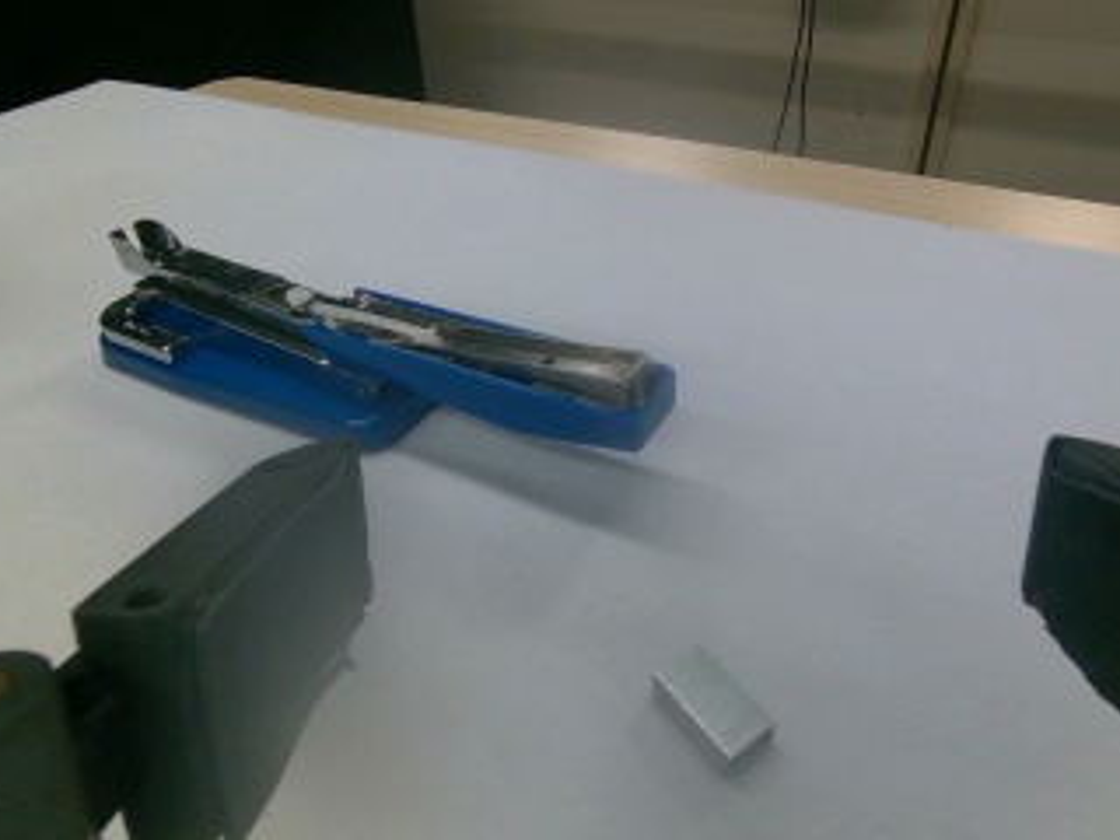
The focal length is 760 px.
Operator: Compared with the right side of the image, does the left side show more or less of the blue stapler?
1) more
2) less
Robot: 1) more
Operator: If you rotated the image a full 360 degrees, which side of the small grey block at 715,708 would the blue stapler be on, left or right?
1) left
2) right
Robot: 1) left
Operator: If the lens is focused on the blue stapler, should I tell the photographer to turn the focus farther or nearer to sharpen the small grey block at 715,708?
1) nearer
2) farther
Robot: 1) nearer
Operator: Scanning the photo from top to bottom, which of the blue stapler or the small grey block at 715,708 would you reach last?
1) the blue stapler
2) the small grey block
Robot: 2) the small grey block
